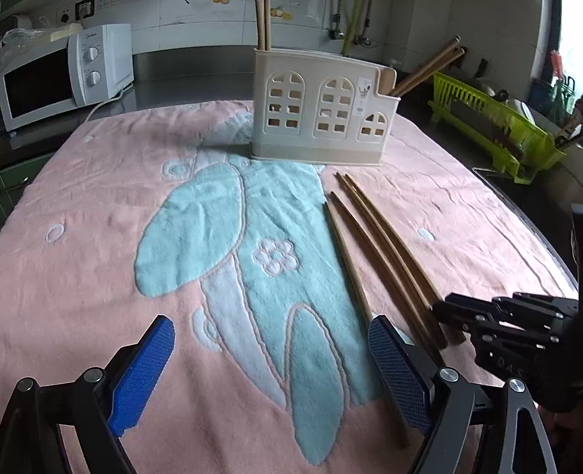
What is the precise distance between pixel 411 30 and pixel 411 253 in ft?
3.755

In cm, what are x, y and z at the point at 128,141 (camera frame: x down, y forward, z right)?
(-15.7, 36.0, -25.9)

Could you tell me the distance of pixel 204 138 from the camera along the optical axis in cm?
38.1

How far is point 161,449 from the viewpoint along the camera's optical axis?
10.5 centimetres

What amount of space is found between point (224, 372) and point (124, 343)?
0.240ft

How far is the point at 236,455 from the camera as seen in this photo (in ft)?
0.373

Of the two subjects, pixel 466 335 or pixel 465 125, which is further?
pixel 465 125

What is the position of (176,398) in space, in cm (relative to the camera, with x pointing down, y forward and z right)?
(9.7, 13.1, -6.8)

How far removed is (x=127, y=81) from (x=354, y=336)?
100.8cm

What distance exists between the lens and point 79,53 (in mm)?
431

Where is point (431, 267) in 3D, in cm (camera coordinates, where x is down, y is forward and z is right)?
(2.9, 24.4, 14.0)

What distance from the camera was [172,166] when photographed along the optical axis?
314 millimetres

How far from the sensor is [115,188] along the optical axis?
267 mm

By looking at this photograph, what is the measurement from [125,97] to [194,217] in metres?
0.692

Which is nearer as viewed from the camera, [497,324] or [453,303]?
[497,324]

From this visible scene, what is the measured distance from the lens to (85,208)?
23.6 cm

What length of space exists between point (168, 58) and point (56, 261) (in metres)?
0.987

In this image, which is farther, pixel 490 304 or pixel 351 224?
pixel 351 224

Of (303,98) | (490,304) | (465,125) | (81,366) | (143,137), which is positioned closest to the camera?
(81,366)

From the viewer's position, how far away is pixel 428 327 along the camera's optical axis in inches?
7.57

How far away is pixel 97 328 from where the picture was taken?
15.0 centimetres

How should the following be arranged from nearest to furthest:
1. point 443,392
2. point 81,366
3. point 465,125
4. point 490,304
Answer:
point 443,392 → point 81,366 → point 490,304 → point 465,125

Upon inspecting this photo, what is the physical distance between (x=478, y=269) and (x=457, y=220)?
86 mm
